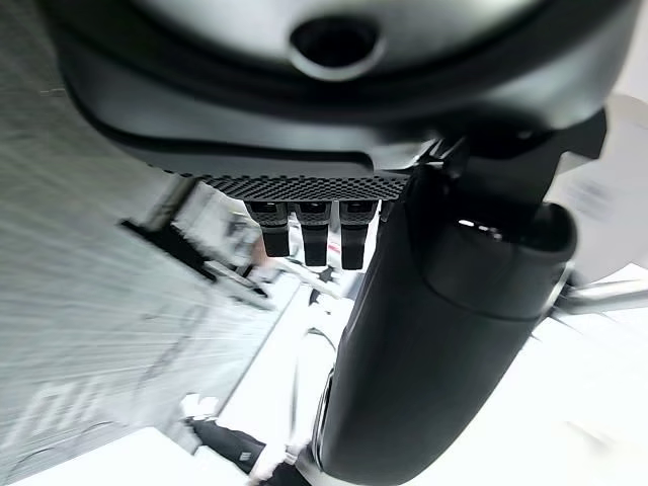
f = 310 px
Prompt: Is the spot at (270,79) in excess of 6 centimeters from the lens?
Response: no

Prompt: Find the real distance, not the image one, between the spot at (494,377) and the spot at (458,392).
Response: Close to 1.0 centimeters.

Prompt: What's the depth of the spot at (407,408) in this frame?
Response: 8.6 centimeters.

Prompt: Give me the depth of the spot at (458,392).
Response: 8.0 centimeters or so.

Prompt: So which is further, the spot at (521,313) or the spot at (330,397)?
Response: The spot at (330,397).

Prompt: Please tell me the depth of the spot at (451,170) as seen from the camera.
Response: It's roughly 6.0 centimeters from the lens.

